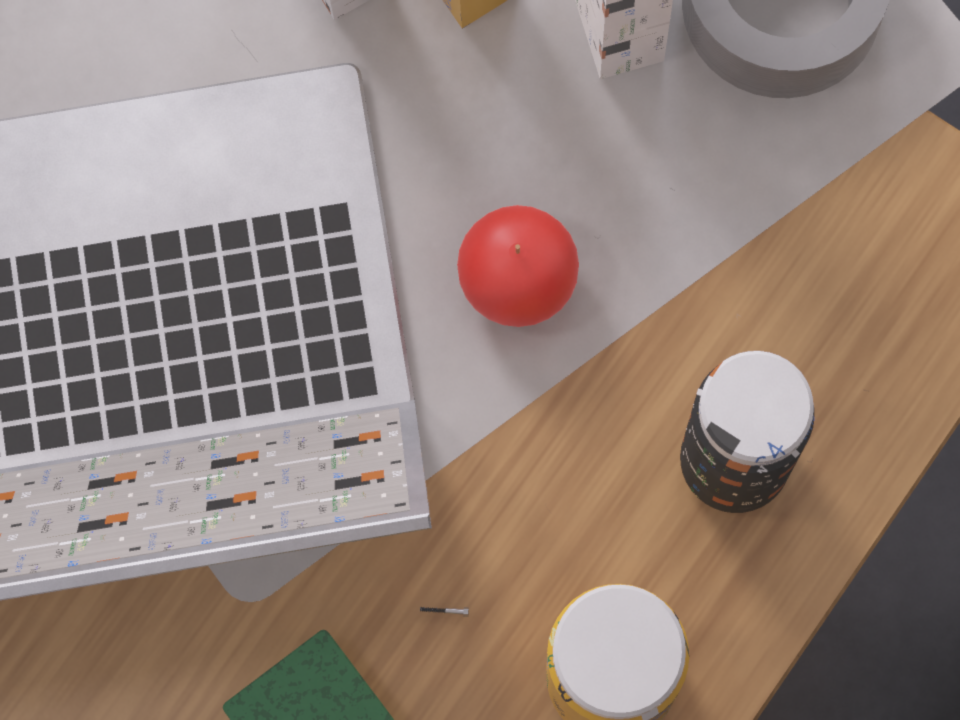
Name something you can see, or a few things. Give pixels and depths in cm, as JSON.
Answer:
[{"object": "laptop", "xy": [198, 334], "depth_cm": 144.6}, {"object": "jar", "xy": [746, 431], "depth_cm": 129.0}]

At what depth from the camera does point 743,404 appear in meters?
1.29

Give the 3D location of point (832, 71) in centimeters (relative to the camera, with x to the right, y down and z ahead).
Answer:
(19.5, -16.0, 145.3)

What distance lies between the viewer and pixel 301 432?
4.627ft

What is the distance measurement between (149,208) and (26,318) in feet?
0.30

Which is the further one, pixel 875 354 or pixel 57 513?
pixel 875 354

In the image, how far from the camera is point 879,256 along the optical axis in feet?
4.79

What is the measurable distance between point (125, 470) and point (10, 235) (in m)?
0.16

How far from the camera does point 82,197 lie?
1.47 metres

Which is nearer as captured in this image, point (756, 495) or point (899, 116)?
point (756, 495)

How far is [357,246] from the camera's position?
1456 mm

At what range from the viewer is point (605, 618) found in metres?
1.29

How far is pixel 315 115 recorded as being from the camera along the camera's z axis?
147.3cm

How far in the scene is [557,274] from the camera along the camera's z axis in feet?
4.62

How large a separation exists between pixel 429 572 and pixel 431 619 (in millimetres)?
26

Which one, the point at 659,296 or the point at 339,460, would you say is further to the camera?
the point at 659,296

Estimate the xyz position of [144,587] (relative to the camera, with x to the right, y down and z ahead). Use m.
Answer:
(-0.183, 0.124, 1.429)

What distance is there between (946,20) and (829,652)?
82.8 cm
